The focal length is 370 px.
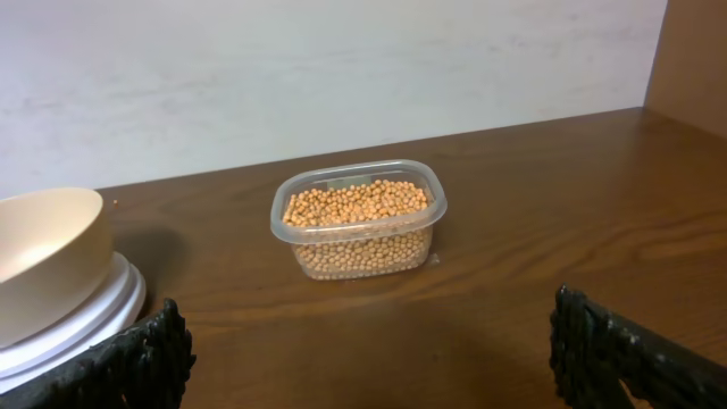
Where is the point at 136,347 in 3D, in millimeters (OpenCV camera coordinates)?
(-49, 32, 80)

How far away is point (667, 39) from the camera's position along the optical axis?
57.9 cm

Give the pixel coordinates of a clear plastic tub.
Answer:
(358, 223)

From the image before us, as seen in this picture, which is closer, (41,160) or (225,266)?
(225,266)

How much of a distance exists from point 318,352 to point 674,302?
28.6cm

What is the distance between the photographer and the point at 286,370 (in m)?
0.28

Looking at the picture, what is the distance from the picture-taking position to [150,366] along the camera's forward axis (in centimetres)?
8.4

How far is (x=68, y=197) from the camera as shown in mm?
358

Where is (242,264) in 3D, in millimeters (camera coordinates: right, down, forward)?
(-126, 66, 396)

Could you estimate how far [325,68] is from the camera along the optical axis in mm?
549

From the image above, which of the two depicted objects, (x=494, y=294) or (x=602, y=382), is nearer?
(x=602, y=382)

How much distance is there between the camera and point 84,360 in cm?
7.0

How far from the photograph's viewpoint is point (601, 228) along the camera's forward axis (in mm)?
376

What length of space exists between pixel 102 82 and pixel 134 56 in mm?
64

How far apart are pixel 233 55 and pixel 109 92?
7.52 inches

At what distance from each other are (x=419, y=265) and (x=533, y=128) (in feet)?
1.26

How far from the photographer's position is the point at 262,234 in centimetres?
43.8

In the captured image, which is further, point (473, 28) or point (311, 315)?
point (473, 28)
